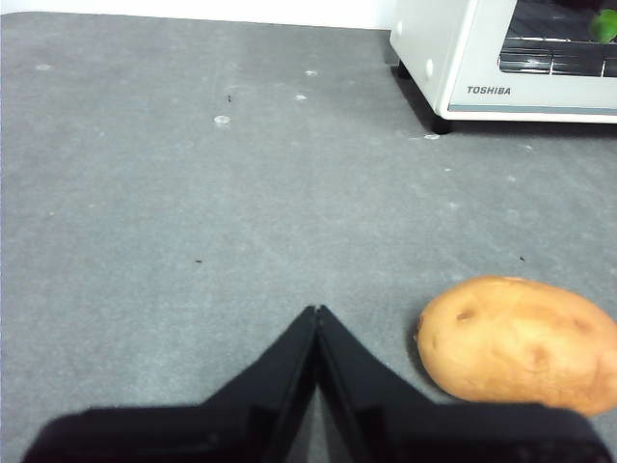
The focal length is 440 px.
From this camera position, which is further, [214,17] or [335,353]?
[214,17]

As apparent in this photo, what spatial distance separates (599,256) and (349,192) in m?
0.184

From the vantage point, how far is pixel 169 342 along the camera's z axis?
9.14 inches

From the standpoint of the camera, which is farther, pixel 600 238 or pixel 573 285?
pixel 600 238

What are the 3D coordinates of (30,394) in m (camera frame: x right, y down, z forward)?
(-0.134, 0.077, 0.206)

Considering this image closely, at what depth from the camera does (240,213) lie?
31.7 centimetres

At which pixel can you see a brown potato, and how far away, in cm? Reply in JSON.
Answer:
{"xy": [521, 340], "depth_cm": 18.3}

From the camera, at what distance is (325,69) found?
54.5cm

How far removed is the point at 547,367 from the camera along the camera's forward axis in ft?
0.583

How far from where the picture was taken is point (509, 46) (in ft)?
1.334

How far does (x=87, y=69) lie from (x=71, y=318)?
35.9 cm

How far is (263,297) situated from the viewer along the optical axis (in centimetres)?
26.0

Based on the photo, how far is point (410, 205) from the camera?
341 millimetres

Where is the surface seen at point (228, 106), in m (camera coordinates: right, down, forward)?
(-0.088, -0.128, 0.446)

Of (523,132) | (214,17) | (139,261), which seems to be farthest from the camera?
(214,17)

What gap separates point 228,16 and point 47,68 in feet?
0.957

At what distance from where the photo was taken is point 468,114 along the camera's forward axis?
40.4cm

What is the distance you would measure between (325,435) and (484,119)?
325mm
